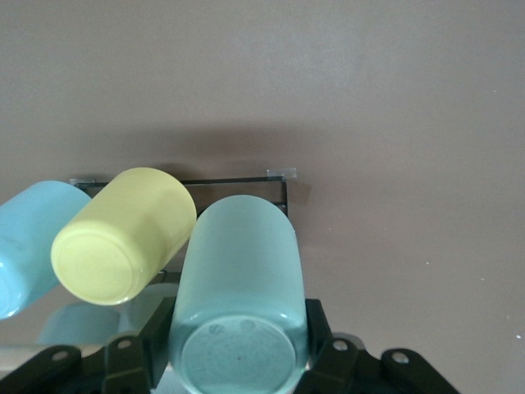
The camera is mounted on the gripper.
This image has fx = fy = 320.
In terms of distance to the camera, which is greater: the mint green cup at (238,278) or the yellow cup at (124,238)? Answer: The yellow cup, I'd say.
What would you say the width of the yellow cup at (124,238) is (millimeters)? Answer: Close to 60 millimeters.
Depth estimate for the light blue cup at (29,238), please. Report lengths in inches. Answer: Roughly 7.7 inches from the viewpoint.
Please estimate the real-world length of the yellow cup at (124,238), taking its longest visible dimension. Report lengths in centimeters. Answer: My estimate is 9.9 centimeters.
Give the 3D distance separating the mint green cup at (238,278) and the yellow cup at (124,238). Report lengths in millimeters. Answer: Best guess: 83 millimeters.
